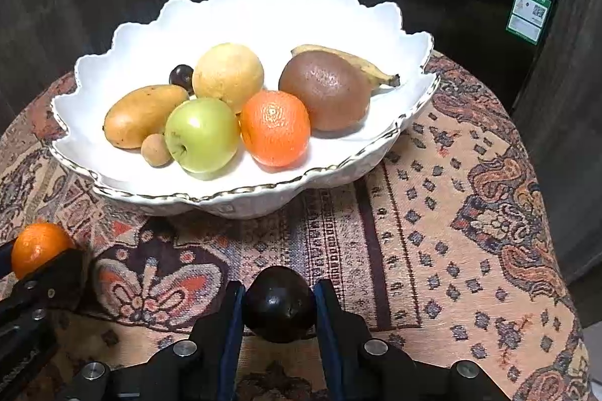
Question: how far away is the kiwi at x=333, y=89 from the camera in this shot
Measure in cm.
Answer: 18.2 centimetres.

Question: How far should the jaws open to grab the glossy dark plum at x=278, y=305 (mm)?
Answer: 27 millimetres.

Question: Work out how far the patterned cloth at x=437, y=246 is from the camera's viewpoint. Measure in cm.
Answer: 16.7 centimetres.

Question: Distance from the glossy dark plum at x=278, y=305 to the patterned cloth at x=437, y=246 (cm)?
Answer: 11.4 centimetres.

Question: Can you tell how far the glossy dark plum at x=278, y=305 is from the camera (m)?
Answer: 0.106 metres.

